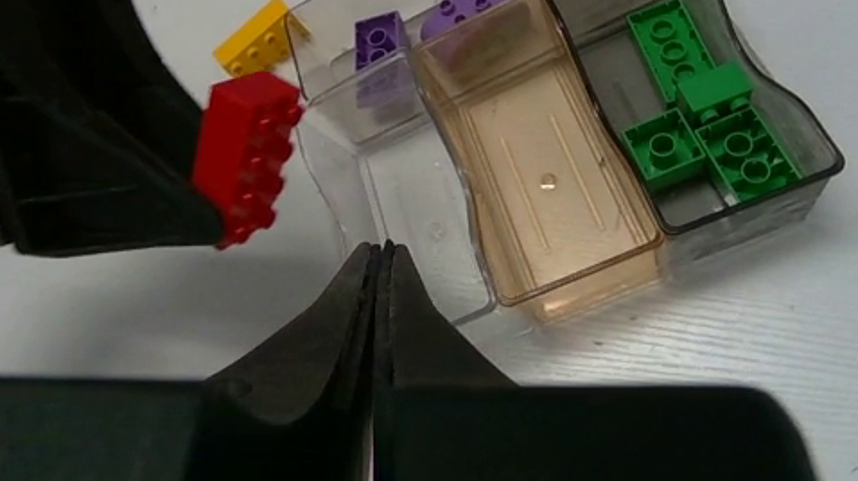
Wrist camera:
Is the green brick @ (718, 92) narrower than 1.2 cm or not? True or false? False.
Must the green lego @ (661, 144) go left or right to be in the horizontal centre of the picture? Left.
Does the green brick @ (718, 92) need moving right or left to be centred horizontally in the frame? Left.
